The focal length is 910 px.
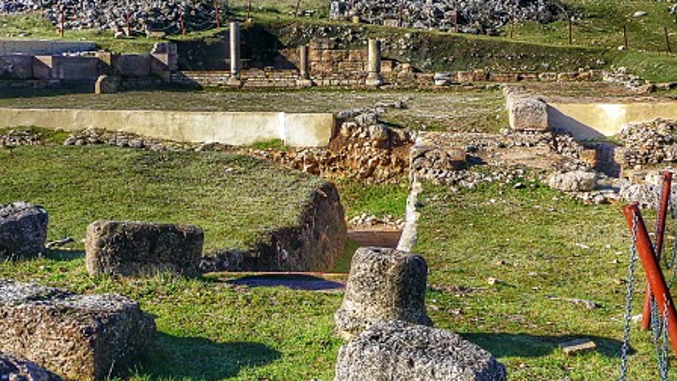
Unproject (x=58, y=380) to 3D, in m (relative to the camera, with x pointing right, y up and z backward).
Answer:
(-1.49, -1.01, -4.97)

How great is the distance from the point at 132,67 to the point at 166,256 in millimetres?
18589

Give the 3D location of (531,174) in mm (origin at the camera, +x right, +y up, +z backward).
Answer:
(3571, 295, -16693)

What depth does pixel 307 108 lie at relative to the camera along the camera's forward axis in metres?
22.9

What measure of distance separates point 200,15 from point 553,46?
518 inches

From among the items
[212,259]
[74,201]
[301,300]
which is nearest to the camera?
[301,300]

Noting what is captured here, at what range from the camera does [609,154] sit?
62.5 feet

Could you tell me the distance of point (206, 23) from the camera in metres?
34.0

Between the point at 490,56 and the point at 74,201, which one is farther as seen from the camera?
the point at 490,56

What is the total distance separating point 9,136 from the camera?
1990 centimetres

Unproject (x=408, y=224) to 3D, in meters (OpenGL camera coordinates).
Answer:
(1.15, -0.55, -14.82)

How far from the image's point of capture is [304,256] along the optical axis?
13.7 meters

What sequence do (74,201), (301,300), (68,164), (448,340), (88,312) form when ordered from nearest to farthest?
1. (448,340)
2. (88,312)
3. (301,300)
4. (74,201)
5. (68,164)

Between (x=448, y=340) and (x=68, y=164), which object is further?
(x=68, y=164)

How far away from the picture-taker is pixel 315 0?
4189cm

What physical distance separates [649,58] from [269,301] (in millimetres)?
21347

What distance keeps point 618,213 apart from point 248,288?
7191 millimetres

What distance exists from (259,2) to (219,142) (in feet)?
76.2

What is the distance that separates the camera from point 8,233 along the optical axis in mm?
11050

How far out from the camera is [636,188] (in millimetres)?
14911

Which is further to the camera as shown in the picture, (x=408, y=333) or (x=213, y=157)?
(x=213, y=157)

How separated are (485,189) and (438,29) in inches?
754

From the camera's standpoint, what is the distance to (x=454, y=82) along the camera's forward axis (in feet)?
91.1
